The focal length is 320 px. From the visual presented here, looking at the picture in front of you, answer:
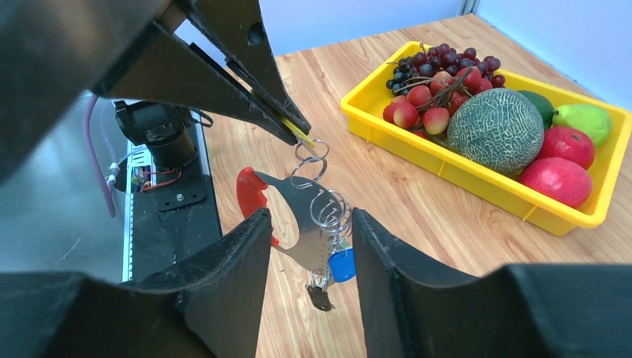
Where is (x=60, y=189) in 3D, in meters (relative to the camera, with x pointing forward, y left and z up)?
(0.501, 0.399, -0.020)

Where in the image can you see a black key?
(320, 298)

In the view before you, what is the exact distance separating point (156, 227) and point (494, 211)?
1.570 ft

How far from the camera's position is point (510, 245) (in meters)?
0.42

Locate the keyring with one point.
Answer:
(343,222)

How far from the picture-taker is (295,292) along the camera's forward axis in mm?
390

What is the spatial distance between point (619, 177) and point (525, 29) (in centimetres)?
41.5

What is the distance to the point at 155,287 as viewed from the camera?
0.06 meters

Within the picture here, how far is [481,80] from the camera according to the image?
0.48m

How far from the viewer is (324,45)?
0.74 meters

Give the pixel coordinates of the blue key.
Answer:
(341, 265)

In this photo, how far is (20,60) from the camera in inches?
2.47

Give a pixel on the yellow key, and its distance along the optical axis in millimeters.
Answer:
[299,133], 165 millimeters

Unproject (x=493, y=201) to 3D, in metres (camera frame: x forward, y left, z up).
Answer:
(0.448, -0.255, -0.035)

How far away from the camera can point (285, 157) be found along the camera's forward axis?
1.731 feet

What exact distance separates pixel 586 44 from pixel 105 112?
939 mm

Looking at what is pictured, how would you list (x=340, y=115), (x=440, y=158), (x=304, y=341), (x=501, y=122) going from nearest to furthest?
(x=304, y=341), (x=501, y=122), (x=440, y=158), (x=340, y=115)

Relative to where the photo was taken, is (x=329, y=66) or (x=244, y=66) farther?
(x=329, y=66)

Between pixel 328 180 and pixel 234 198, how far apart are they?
5.70 inches

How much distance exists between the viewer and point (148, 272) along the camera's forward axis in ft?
1.34

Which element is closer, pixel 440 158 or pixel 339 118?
pixel 440 158
